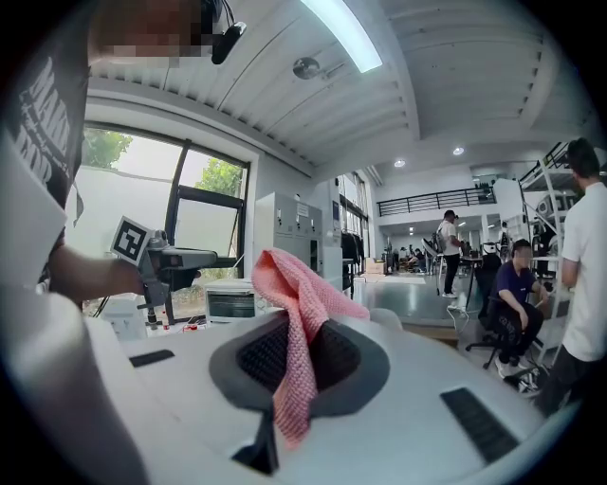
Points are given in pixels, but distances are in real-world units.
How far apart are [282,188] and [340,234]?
188.5 cm

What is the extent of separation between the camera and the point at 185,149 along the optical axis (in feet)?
4.18

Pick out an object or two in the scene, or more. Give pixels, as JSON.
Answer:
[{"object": "pink woven cloth", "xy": [295, 327]}]

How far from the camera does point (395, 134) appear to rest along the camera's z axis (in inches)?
61.80

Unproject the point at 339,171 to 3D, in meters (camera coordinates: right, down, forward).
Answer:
(0.624, -1.195, 2.314)

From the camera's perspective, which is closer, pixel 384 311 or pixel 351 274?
pixel 384 311

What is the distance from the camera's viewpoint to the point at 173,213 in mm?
1241

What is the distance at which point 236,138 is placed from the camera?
1543 millimetres

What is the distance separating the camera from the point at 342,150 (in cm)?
211.8

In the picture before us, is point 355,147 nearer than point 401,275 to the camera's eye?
Yes

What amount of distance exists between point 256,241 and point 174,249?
1.43 metres

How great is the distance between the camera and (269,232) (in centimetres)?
146.3

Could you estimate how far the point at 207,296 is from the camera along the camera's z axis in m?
0.79

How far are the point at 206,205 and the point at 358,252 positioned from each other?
3.29 metres

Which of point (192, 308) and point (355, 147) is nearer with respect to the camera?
point (192, 308)

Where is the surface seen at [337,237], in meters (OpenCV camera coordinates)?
(0.795, -0.073, 3.294)

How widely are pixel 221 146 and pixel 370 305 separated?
3.27m

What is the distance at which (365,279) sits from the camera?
13.454 ft
